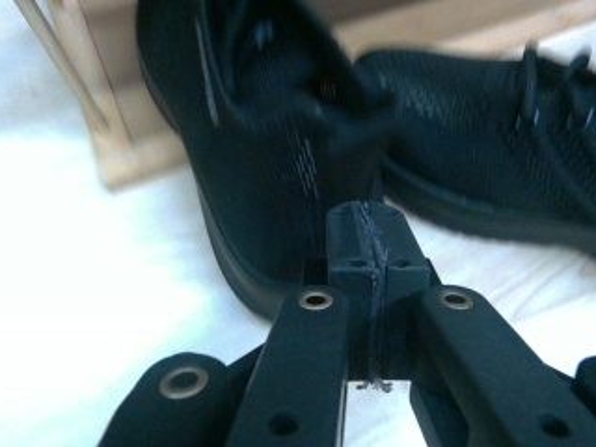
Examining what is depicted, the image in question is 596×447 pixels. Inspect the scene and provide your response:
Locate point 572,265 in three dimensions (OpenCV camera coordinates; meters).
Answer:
(0.152, 0.023, 0.213)

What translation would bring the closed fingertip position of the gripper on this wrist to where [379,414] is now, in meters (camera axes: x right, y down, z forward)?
(0.019, 0.078, 0.066)

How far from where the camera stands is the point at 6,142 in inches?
10.17

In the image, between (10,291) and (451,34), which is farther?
(451,34)

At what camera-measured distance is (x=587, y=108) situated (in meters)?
0.16

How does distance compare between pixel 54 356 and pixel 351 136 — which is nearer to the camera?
pixel 351 136

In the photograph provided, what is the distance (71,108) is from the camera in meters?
0.27

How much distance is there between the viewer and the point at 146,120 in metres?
0.26

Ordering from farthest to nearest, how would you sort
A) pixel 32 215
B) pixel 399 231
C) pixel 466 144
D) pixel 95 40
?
pixel 95 40 > pixel 32 215 > pixel 466 144 > pixel 399 231

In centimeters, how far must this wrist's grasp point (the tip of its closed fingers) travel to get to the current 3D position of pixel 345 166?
5.0

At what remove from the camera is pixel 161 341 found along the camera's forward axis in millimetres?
196

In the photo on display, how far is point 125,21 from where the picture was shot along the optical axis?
1.021ft

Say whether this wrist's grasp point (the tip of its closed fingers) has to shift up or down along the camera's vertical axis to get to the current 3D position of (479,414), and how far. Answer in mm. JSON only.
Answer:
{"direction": "down", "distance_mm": 18}

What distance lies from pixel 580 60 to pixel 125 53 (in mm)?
281

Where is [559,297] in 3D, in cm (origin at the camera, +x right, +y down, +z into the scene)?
(13.9, 3.9, 20.4)

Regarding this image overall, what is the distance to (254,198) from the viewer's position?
6.54 inches

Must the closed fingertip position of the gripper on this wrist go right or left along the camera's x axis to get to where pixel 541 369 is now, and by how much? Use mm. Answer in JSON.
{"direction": "right", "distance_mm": 17}

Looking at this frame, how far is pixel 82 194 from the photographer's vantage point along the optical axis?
0.24m

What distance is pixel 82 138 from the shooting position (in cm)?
25.9

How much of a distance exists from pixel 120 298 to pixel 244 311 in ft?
0.20

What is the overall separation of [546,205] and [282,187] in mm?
130

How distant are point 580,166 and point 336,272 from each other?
0.15 metres

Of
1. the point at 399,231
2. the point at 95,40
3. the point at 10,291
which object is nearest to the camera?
the point at 399,231

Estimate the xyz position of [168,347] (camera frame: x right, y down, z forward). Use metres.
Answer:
(-0.061, 0.058, 0.195)

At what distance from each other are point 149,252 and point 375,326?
167 millimetres

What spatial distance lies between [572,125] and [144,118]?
23.5 centimetres

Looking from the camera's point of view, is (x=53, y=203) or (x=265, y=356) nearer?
(x=265, y=356)
